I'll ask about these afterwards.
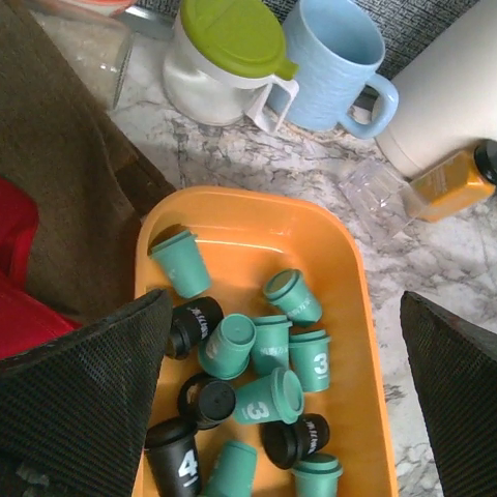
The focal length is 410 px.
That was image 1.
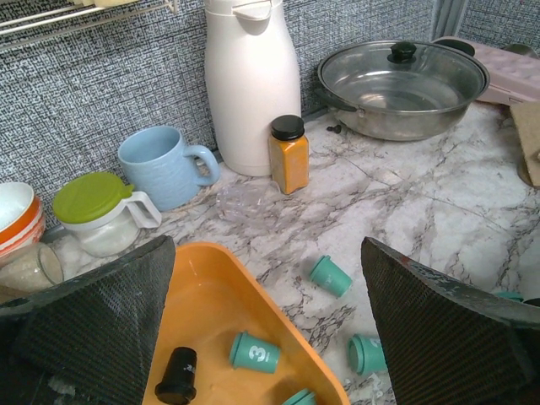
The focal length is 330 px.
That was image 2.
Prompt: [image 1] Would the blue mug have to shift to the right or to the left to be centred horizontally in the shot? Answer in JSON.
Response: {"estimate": "left"}

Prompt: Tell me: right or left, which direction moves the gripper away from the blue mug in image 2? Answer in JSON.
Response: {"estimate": "right"}

